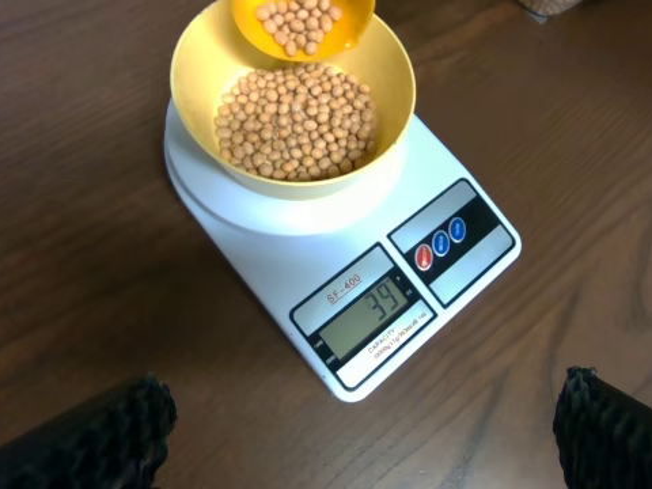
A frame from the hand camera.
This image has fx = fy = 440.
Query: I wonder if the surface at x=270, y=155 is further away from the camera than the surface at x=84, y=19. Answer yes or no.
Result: no
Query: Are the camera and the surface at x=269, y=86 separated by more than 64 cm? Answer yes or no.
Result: no
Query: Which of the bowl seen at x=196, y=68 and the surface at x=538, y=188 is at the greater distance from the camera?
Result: the surface at x=538, y=188
